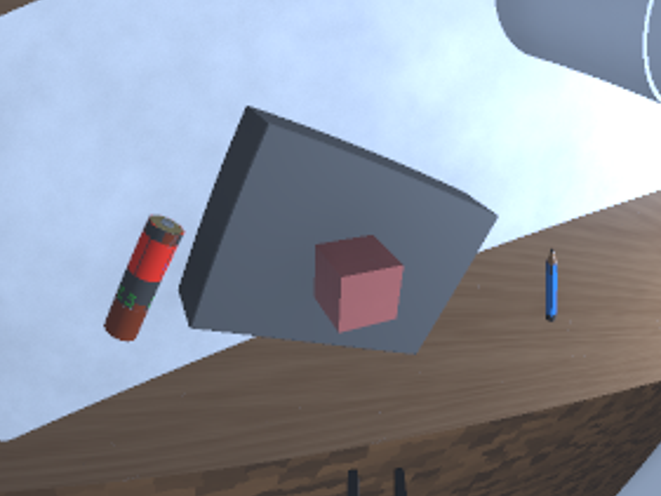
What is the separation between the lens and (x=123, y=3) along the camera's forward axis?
0.660 ft

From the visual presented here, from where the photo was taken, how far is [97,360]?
0.282 metres

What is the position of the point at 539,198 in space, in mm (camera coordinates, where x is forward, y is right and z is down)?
(371, 163, -44)

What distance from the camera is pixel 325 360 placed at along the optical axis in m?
0.366

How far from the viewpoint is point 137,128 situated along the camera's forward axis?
233mm

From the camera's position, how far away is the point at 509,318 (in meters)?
0.436

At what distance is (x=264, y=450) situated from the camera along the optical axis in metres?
0.387

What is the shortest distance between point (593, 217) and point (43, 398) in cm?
46.5

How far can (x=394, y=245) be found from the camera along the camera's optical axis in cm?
28.2

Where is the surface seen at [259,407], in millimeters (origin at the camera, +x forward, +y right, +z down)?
(361, -55, 119)

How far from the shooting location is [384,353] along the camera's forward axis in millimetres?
389

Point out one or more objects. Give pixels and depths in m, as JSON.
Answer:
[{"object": "pencil", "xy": [551, 285], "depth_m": 0.423}, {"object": "block", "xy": [356, 283], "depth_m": 0.239}, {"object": "mug", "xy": [610, 1], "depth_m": 0.195}, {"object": "battery", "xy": [142, 276], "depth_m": 0.249}, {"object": "box", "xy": [314, 205], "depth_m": 0.249}]
